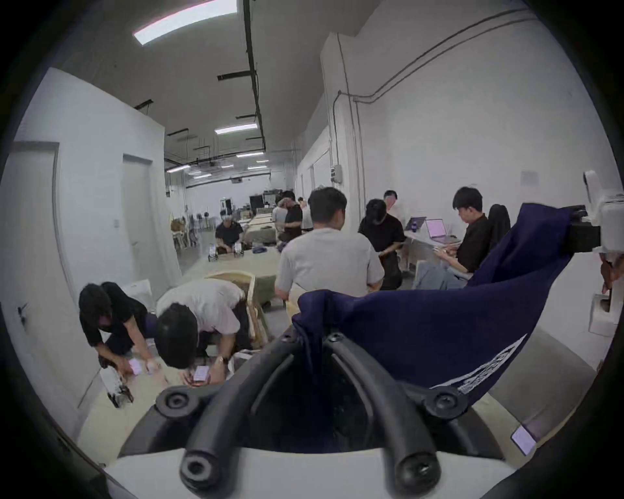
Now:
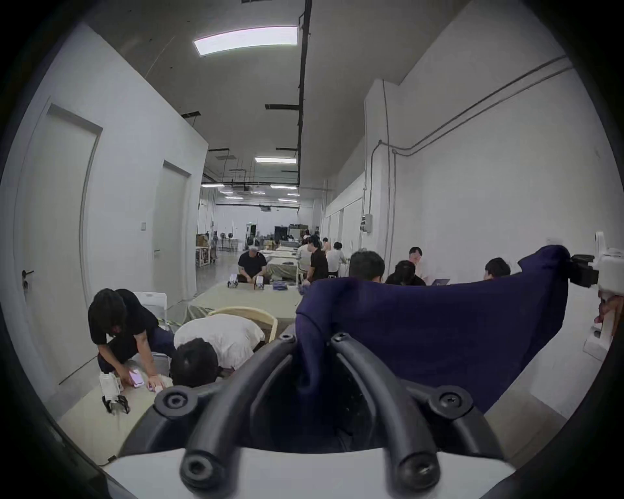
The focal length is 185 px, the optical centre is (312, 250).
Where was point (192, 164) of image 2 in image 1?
[151, 151]
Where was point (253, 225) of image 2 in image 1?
[228, 200]
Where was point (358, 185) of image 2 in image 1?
[324, 138]
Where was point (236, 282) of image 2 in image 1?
[215, 254]
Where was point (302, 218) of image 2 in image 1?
[275, 182]
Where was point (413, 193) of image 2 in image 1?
[380, 138]
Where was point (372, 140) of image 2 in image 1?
[332, 93]
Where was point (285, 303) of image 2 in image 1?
[264, 263]
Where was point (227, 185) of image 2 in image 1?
[193, 166]
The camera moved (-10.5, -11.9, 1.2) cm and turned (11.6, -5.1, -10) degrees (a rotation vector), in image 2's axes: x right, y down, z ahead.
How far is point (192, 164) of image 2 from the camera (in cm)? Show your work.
In image 1: (151, 151)
Lens distortion: too large to triangulate
Depth by eye ≈ 268.8 cm
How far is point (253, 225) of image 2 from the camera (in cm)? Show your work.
In image 1: (228, 200)
Lens distortion: too large to triangulate
Depth by eye ≈ 697.0 cm
